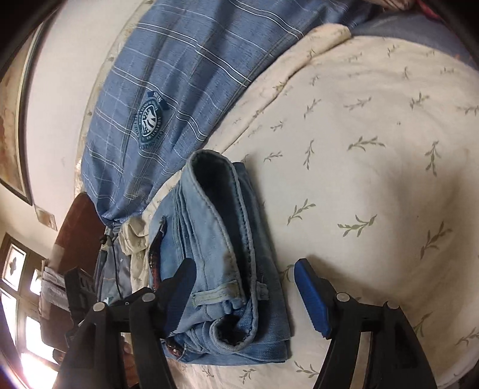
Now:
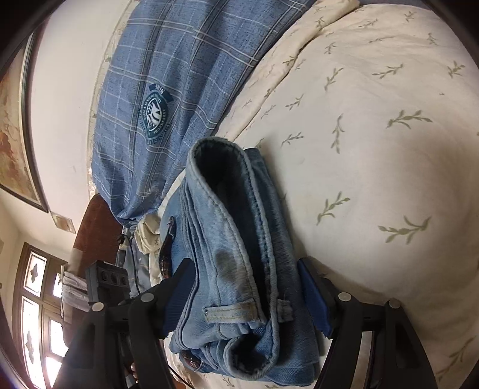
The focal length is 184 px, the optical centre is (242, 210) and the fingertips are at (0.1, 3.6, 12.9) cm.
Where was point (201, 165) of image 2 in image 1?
[197, 172]
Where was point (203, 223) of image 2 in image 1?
[194, 222]
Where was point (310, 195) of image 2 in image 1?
[283, 202]
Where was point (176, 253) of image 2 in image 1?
[165, 248]
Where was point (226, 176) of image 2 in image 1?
[215, 184]
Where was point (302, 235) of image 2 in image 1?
[275, 233]
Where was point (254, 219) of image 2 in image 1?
[238, 220]
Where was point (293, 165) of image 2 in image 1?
[271, 178]
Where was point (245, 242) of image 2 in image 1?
[230, 237]
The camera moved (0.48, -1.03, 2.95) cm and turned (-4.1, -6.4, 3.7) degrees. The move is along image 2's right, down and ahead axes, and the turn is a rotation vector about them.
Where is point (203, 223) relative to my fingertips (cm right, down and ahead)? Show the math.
In image 1: (194, 222)
Lens distortion: small
Without the rotation = (194, 222) rotated by (4.1, 6.4, -3.7) degrees = (216, 211)
Parallax in x = 216 - 203 = 13 px
Pixels from centre = 216 - 242 = -26 px
Depth = (focal length * move right - pixels from centre * move ahead) / parallax = (184 * 0.48 - (-26) * 2.95) / 13 = (88.32 - (-76.7)) / 13 = 165.02 / 13 = 12.7 cm
Right of the camera = (x - centre x) * depth / focal length = (203 - 242) * 12.7 / 184 = -2.7 cm
Down from the camera = (y - centre y) * depth / focal length = (223 - 210) * 12.7 / 184 = 0.9 cm
From the fingertips = (right, down, depth) - fingertips = (-2.7, 0.9, 12.7) - (0.1, 3.6, 12.9) = (-2.8, -2.7, -0.2) cm
Would the fingertips close on that exact spot? no
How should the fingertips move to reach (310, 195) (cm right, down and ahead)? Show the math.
In image 1: (283, 202)
Lens distortion: small
Without the rotation = (283, 202) rotated by (4.1, 6.4, -3.7) degrees = (304, 185)
Parallax in y = 185 - 195 = -10 px
Pixels from centre = 185 - 210 = -25 px
Depth = (focal length * move down - pixels from centre * move ahead) / parallax = (184 * (-1.03) - (-25) * 2.95) / (-10) = (-189.52 - (-73.75)) / (-10) = -115.77 / (-10) = 11.6 cm
Right of the camera ≈ 4.5 cm
Down from the camera ≈ -1.0 cm
From the fingertips = (right, down, depth) - fingertips = (4.5, -1.0, 11.6) - (0.1, 3.6, 12.9) = (4.4, -4.6, -1.3) cm
Would the fingertips close on that exact spot? no
